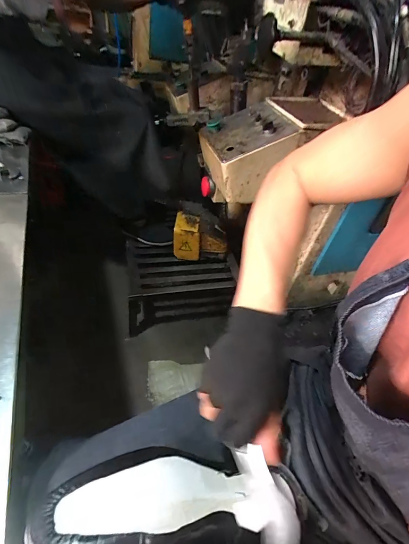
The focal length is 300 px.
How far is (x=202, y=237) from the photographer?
119.6cm

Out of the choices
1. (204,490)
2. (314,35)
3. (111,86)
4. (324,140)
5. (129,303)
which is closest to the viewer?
(204,490)

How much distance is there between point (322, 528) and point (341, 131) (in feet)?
1.489

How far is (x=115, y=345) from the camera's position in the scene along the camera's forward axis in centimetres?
123.4

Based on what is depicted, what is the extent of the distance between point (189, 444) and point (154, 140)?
3.350ft

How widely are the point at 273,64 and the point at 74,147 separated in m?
0.805

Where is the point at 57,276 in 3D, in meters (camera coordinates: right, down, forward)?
(-0.560, 0.017, 1.142)

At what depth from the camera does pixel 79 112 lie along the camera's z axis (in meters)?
0.881

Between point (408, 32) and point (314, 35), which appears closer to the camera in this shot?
point (408, 32)

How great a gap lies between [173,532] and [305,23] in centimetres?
89.6

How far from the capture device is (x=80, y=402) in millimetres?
1106

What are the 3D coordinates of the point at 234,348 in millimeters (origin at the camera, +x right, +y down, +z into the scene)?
(31, 80, 311)

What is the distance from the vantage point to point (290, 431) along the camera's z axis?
0.390m

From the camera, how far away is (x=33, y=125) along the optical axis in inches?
35.71

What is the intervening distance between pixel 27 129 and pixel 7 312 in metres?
0.594

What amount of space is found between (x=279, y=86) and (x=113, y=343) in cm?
124.6

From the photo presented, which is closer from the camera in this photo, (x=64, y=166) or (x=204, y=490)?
(x=204, y=490)

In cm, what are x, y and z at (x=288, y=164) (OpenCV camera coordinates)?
(10.7, -13.9, 38.4)

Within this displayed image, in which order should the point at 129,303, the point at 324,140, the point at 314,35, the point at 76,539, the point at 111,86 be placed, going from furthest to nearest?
the point at 129,303
the point at 111,86
the point at 314,35
the point at 324,140
the point at 76,539

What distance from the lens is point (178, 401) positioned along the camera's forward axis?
0.428 meters

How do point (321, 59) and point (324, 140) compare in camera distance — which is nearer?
point (324, 140)

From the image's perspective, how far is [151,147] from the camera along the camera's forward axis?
1.130m

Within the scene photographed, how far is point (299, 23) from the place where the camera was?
650 mm
